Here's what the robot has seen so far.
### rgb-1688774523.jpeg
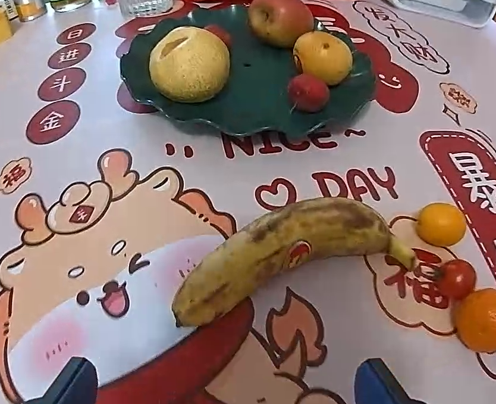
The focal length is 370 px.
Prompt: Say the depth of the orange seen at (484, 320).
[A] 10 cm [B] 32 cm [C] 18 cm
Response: [C]

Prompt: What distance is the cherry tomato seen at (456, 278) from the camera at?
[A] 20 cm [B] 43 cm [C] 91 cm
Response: [A]

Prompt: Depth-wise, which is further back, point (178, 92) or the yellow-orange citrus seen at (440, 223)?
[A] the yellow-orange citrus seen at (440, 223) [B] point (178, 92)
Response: [B]

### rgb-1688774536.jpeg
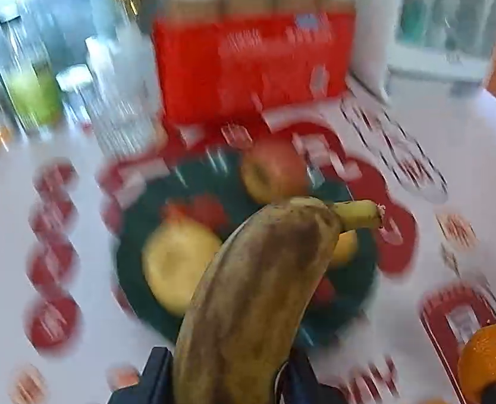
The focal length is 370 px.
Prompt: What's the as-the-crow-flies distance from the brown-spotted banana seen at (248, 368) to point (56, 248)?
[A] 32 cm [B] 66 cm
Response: [A]

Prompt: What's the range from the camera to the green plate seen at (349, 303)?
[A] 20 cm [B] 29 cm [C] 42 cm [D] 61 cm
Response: [B]

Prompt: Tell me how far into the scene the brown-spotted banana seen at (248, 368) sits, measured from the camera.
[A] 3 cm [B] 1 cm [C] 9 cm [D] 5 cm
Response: [C]

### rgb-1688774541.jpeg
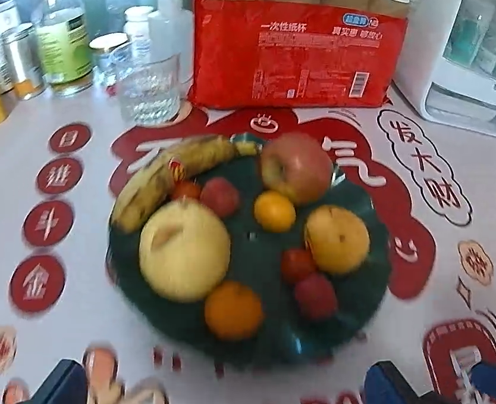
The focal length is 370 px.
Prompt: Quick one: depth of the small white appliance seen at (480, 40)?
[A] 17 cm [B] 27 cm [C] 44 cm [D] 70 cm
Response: [C]

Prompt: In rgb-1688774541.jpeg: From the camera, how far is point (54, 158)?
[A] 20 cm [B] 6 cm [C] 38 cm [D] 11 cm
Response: [C]

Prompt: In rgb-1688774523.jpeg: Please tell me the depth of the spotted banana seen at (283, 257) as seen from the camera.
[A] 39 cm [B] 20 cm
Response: [B]

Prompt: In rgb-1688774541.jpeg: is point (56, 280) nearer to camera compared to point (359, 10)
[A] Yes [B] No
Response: [A]

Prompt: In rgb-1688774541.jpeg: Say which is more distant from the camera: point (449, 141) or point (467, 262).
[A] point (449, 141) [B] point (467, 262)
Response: [A]

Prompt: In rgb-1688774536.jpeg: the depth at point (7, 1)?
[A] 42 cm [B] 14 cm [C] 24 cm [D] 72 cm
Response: [A]

